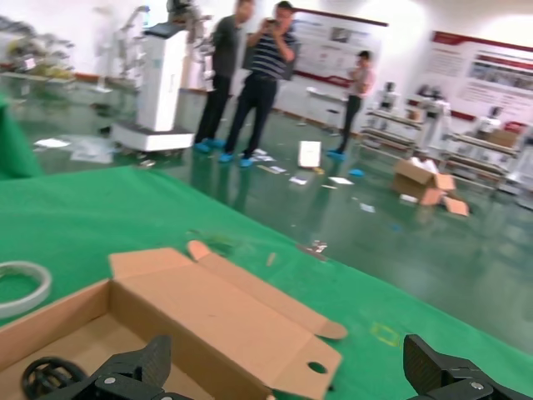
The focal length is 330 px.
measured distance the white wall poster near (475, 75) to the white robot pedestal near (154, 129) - 190.7 inches
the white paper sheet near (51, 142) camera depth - 106.7 inches
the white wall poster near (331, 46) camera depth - 225.6 inches
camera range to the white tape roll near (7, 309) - 14.7 inches
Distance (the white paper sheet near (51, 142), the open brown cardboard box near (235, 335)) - 118.1 inches
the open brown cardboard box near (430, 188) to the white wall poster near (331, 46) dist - 130.4 inches
